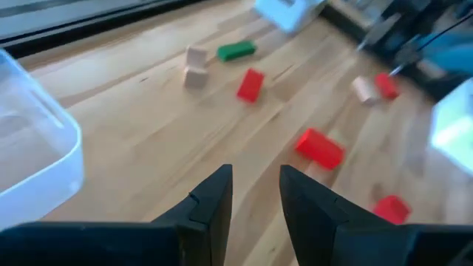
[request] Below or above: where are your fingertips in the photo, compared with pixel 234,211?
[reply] The fingertips appear above pixel 234,211 in the photo.
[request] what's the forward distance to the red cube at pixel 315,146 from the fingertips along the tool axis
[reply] 21.9 cm forward.
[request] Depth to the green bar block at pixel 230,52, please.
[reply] I'd say 41.6 cm.
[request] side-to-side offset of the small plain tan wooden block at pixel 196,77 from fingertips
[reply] Around 7.2 cm to the left.
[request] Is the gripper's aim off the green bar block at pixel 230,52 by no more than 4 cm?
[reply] nope
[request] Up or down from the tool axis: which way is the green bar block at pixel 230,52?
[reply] Move the gripper up.
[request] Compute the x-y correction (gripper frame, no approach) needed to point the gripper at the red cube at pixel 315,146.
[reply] It's 10.0 cm to the right and 7.6 cm down.
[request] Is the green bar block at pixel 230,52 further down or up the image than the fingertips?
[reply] In the image, the green bar block at pixel 230,52 appears further up.
